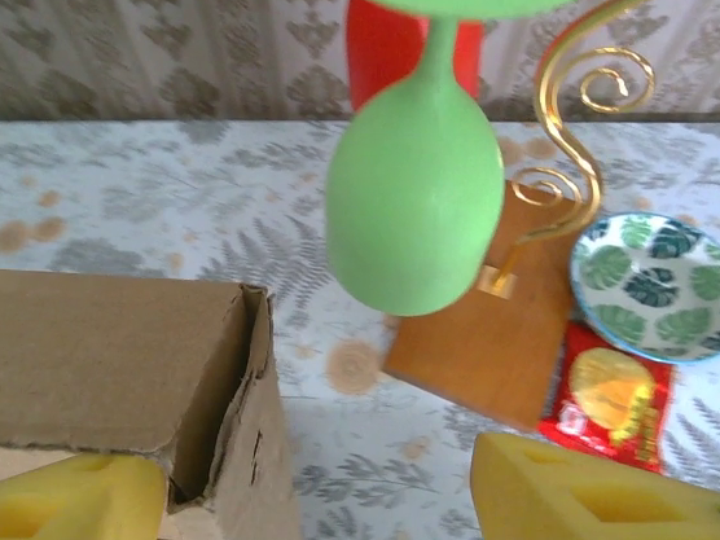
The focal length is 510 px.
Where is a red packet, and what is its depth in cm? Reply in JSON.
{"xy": [614, 391], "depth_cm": 36.8}
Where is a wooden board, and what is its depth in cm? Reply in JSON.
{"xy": [484, 352], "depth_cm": 39.4}
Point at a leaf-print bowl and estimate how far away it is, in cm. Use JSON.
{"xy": [646, 271], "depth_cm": 41.6}
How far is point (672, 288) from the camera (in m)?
0.41
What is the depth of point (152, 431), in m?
0.08
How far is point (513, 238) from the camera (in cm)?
43.8
